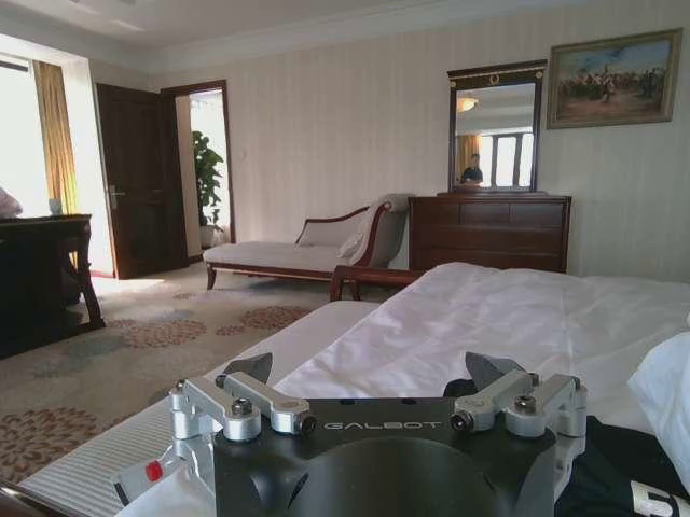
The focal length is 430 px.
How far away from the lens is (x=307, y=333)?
5.000ft

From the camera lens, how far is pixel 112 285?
4.093 metres

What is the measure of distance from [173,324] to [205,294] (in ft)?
2.617

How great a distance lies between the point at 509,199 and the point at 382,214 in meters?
0.911

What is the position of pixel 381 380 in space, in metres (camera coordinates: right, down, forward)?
(0.061, 0.204, 0.746)

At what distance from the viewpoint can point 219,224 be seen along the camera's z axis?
5.402 metres

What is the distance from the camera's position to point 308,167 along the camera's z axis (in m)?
4.118

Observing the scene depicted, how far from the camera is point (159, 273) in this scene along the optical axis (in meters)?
4.645

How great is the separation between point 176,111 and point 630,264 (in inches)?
182.74

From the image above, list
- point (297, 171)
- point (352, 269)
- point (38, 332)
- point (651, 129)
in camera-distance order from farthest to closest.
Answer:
1. point (297, 171)
2. point (651, 129)
3. point (38, 332)
4. point (352, 269)

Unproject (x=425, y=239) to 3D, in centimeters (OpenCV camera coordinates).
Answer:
(61.4, -19.1, 331.1)

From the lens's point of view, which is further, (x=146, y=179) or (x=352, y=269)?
(x=146, y=179)

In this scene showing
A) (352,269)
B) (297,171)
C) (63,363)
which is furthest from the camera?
(297,171)

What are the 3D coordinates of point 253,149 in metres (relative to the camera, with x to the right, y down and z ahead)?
(-0.939, -1.172, 4.327)

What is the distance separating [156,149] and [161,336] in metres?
2.688

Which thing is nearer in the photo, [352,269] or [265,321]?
[352,269]

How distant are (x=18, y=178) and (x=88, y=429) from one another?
3772 mm

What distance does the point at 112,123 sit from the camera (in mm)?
4193

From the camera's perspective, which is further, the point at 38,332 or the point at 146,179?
the point at 146,179

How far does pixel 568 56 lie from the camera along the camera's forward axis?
3.109 metres

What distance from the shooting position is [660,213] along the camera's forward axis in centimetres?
305.3

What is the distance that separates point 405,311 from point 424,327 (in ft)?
0.291

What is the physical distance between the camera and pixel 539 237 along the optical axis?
2986mm
